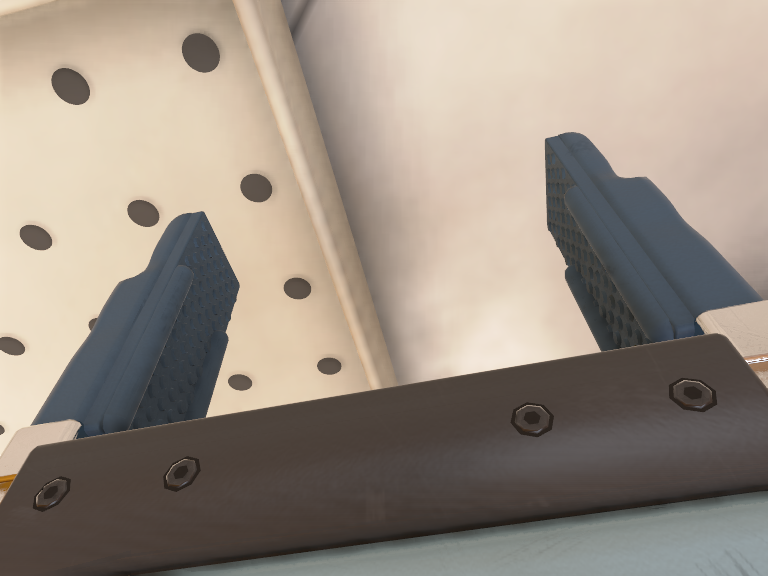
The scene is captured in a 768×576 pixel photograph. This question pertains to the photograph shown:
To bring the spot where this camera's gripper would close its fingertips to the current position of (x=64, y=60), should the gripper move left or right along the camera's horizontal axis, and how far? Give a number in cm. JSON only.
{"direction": "left", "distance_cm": 12.0}

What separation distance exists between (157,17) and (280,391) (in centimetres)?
20.3

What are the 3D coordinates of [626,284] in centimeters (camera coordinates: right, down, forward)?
(4.2, -0.1, 9.1)

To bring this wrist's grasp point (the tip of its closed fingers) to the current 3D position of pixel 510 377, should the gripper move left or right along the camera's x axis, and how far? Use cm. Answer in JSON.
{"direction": "right", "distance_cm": 1.7}

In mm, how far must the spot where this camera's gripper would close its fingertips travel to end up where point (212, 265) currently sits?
49

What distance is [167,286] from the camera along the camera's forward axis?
12.1 cm

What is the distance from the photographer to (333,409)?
0.07 meters

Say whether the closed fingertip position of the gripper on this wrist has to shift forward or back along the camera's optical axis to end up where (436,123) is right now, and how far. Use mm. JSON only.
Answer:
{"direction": "forward", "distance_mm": 71}

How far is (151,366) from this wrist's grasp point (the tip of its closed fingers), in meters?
0.07

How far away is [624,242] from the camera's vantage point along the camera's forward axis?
98mm

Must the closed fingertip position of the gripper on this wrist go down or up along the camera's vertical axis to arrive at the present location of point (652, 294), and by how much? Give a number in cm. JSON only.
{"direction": "down", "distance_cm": 2.1}

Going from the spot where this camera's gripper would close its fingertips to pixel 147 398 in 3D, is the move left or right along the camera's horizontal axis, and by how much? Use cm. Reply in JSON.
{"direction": "left", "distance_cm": 4.6}

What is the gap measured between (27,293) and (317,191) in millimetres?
177

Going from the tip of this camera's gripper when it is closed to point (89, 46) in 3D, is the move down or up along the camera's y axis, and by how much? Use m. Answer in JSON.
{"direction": "up", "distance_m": 0.070}

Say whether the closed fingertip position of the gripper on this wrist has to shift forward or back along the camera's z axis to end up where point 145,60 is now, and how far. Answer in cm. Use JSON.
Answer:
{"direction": "forward", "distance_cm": 4.8}

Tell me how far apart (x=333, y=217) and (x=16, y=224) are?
0.498 feet

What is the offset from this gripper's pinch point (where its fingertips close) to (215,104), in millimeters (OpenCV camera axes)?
(-66, -53, 59)

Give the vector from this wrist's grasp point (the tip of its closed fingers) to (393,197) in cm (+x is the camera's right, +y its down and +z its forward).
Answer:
(0.6, -2.2, 9.2)

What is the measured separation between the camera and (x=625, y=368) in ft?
0.21

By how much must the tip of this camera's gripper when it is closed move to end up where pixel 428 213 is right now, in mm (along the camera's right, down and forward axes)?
(23, -15, 97)
